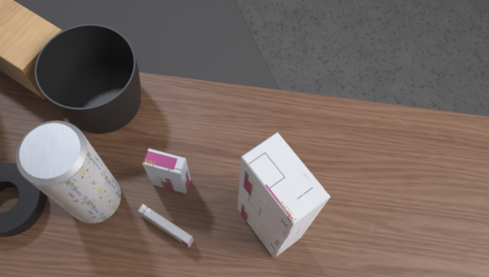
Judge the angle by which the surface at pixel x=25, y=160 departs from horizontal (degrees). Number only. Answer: 0
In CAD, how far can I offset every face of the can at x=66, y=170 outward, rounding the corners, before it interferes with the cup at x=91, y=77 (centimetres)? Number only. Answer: 4
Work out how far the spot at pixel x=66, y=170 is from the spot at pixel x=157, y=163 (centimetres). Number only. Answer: 9
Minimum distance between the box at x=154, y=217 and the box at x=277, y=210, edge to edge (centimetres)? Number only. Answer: 5
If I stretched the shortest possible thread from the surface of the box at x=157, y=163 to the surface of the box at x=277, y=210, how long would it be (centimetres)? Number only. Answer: 5
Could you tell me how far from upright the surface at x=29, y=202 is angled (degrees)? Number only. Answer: 90
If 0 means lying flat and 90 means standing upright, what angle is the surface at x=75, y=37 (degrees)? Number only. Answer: 88
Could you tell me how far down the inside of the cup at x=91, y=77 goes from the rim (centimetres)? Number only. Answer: 7
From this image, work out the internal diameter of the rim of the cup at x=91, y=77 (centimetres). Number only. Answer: 9
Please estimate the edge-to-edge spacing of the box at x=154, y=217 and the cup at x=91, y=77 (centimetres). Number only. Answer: 9
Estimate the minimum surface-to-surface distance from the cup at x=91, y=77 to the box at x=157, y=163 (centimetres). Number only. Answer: 6
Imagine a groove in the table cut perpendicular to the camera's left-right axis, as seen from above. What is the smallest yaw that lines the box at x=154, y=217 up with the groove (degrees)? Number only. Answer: 62
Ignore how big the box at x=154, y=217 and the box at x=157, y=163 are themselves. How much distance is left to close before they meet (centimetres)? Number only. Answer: 3
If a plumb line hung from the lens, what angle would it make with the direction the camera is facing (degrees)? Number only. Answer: 23
